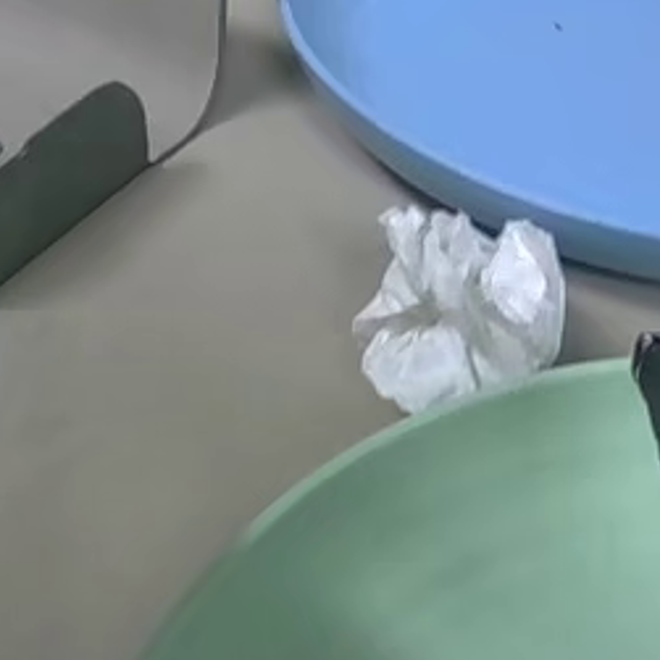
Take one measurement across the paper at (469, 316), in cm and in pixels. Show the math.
Actual size: about 3.1 cm
Edges: (369, 304), (562, 329)
Size in the image = sqrt((562 - 369)^2 + (329 - 304)^2) = 195 px
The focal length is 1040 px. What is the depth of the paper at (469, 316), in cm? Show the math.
Depth = focal length * actual size / size in the image = 1040 * 3.1 / 195 = 16.5 cm
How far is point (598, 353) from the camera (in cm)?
19.3
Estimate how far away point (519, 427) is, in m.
0.152
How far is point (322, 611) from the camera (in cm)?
14.2
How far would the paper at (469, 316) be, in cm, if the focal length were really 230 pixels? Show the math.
Depth = focal length * actual size / size in the image = 230 * 3.1 / 195 = 3.7 cm
